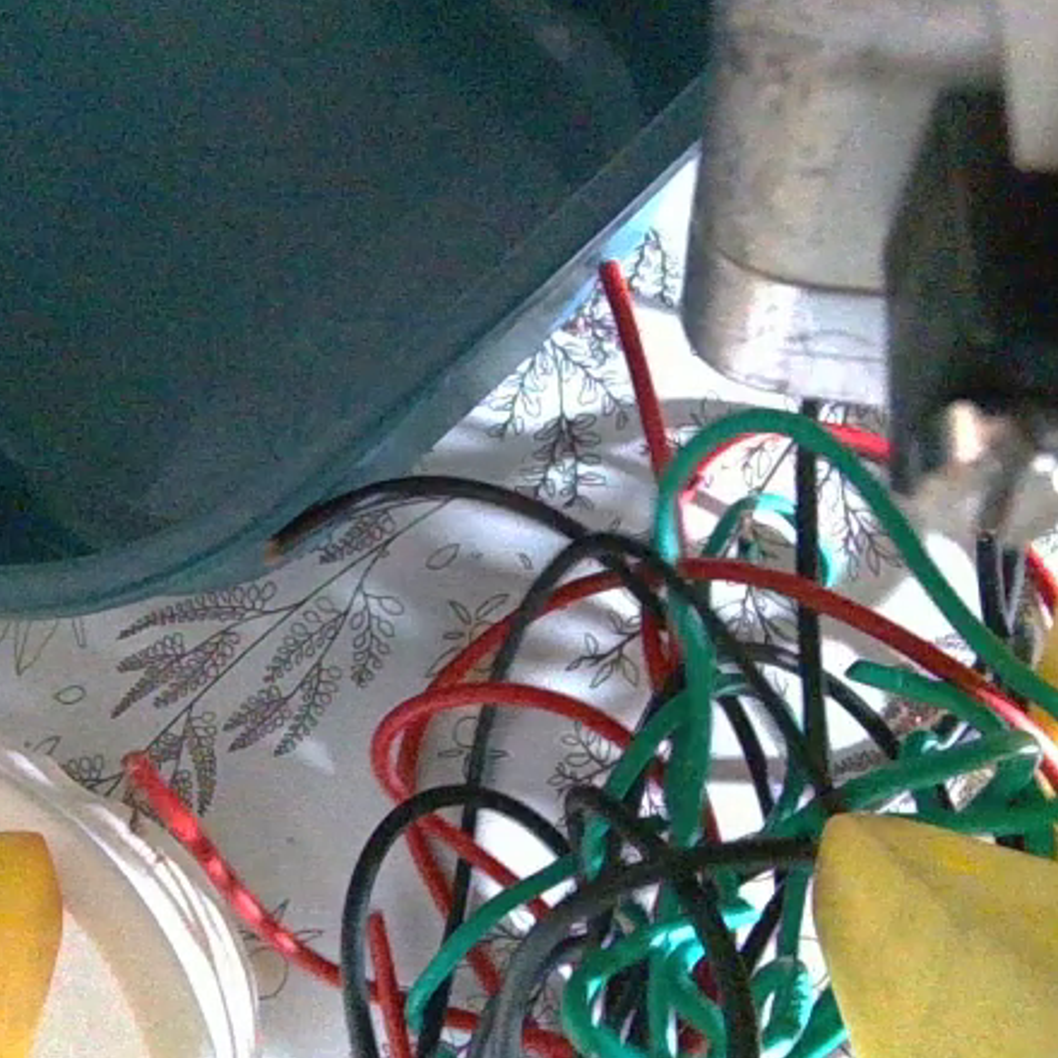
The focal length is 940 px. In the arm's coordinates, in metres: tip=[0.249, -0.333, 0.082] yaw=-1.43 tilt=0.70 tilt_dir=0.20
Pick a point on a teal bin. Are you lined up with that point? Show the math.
Teal bin: pixel (58, 265)
Spot straight below the gripper: (453, 833)
Gap right in the picture ≈ -0.073 m
Gap up in the picture ≈ 0.106 m
Picture right, in the arm's axes = (cos(yaw), sin(yaw)) = (cos(-1.43), sin(-1.43)) = (0.140, -0.990)
Picture up, in the arm's axes = (-sin(yaw), cos(yaw)) = (0.990, 0.140)
Move = gap right · picture right + gap up · picture up = -0.073 · (0.140, -0.990) + 0.106 · (0.990, 0.140) = (0.095, 0.087) m
Goal = tip + move = (0.249, -0.333) + (0.095, 0.087) = (0.344, -0.246) m
Length of the move = √(0.095² + 0.087²) = 0.129 m
Lined up (within 0.02 m)? 0.129 ≥ 0.02, so no
